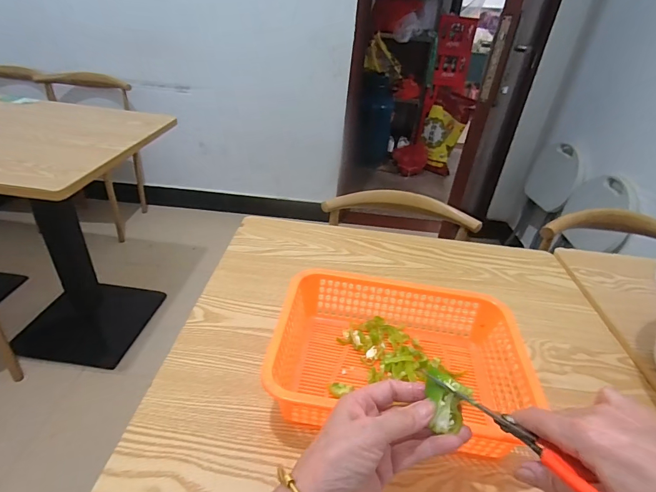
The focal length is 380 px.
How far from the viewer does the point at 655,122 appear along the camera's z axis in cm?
119.4

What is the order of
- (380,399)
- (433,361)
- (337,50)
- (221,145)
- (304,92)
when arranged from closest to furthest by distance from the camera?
(380,399) < (433,361) < (337,50) < (304,92) < (221,145)

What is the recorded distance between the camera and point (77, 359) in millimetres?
1282

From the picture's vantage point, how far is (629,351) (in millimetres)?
516

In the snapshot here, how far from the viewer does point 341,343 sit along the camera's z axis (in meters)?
0.48

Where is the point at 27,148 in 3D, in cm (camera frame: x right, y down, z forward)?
(-74.2, -24.2, 93.7)

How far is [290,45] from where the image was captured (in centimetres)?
186.1

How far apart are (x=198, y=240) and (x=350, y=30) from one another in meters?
1.32

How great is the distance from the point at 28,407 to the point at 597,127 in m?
2.20

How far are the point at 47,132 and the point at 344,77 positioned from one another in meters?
1.22

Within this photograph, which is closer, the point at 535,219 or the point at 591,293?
the point at 591,293

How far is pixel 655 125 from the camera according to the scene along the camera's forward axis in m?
1.19

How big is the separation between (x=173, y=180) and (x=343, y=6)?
123.2 cm

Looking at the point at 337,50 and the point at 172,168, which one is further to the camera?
the point at 172,168

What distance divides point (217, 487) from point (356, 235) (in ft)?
1.51

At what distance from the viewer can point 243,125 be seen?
2.08 m

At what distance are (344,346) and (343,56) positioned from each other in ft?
5.28

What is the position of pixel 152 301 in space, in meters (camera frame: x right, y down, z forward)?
(-0.703, 0.224, 1.516)

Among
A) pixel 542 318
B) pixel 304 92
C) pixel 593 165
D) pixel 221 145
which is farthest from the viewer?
pixel 221 145

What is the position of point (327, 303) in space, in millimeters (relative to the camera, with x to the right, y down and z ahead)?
(-1, 78, 513)

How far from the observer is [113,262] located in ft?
6.17

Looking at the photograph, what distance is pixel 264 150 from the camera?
2.12m

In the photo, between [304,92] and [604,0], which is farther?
[304,92]
